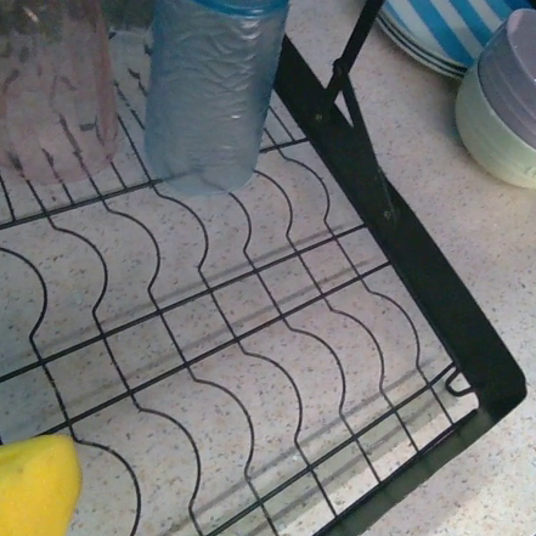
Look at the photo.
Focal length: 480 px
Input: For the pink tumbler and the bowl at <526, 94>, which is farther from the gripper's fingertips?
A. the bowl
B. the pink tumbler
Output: A. the bowl
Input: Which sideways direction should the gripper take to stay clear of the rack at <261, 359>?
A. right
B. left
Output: A. right
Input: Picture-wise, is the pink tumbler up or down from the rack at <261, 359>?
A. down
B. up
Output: B. up
